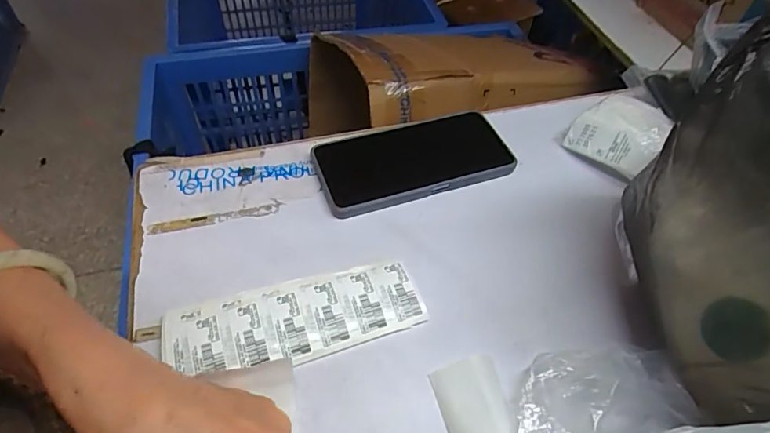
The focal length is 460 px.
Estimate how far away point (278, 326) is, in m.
0.295
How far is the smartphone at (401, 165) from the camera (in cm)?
39.8
